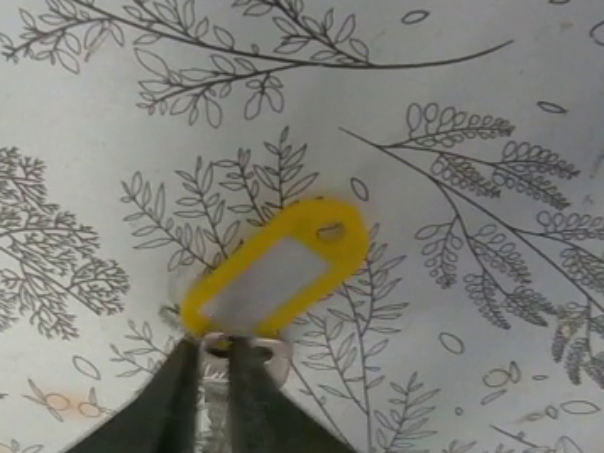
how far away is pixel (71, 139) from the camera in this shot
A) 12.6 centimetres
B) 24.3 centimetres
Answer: A
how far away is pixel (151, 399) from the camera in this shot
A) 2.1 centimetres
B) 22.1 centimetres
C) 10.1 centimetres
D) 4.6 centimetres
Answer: C
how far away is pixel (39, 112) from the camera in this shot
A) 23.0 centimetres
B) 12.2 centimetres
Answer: B
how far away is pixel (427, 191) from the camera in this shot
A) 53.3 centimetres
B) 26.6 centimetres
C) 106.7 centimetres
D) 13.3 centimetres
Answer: D
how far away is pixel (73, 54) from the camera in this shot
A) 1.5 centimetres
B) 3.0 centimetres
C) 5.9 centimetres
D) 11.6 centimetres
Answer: D
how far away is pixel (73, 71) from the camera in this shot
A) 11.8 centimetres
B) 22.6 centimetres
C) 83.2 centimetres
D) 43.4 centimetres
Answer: A
